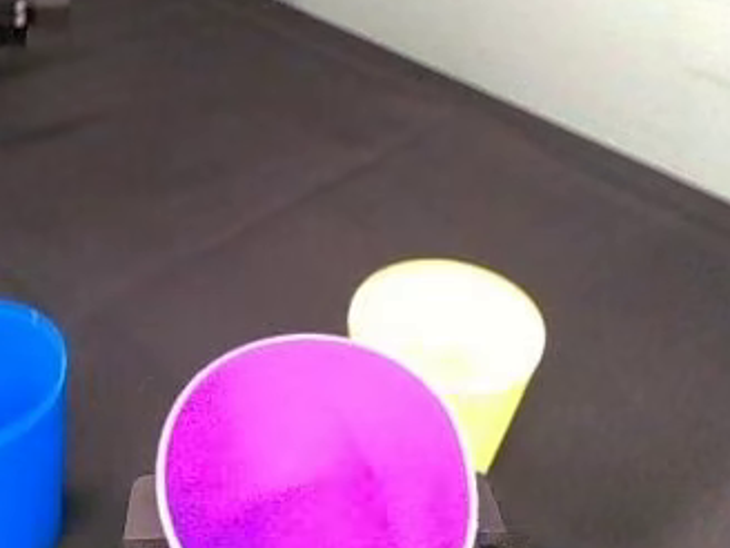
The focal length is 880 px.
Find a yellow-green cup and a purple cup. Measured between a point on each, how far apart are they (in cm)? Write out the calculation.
Yellow-green cup: at (450, 346), depth ≈ 29.7 cm
Purple cup: at (312, 509), depth ≈ 19.4 cm
Offset in the image plane ≈ 5.8 cm
Depth offset = 29.7 - 19.4 = 10.3 cm
Distance = √(offset in the image plane² + depth offset²) = √(5.8² + 10.3²) = 11.8 cm
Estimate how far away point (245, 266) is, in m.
0.443
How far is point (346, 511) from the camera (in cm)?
19.1
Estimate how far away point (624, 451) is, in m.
0.354
